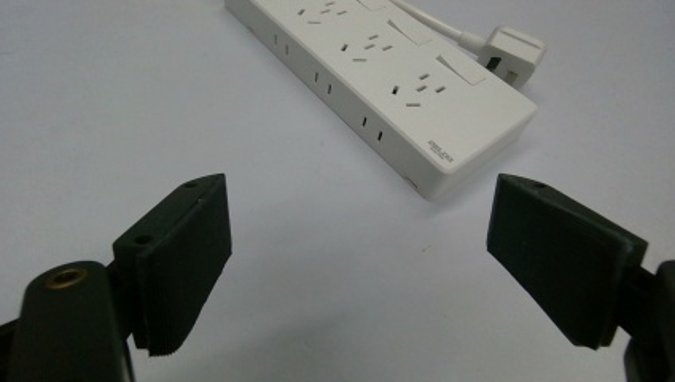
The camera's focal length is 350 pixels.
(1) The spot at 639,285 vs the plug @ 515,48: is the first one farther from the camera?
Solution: No.
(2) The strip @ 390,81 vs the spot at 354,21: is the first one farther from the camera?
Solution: No.
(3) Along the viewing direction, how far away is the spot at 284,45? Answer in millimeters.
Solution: Approximately 219 mm.
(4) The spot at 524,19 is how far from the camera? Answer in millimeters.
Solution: Approximately 298 mm.
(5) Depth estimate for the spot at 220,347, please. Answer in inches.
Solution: Approximately 5.2 in.
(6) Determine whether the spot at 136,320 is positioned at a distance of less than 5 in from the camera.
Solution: Yes.
